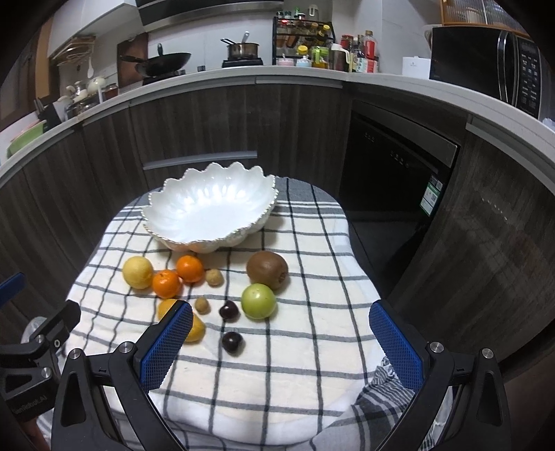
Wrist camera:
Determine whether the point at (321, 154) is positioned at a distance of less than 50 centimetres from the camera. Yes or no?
no
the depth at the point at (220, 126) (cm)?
79.7 centimetres
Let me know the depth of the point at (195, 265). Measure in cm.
31.1 centimetres
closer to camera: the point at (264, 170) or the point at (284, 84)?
the point at (284, 84)
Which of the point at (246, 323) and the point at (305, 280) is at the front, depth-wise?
the point at (246, 323)
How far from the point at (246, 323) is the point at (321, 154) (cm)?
85.2 centimetres
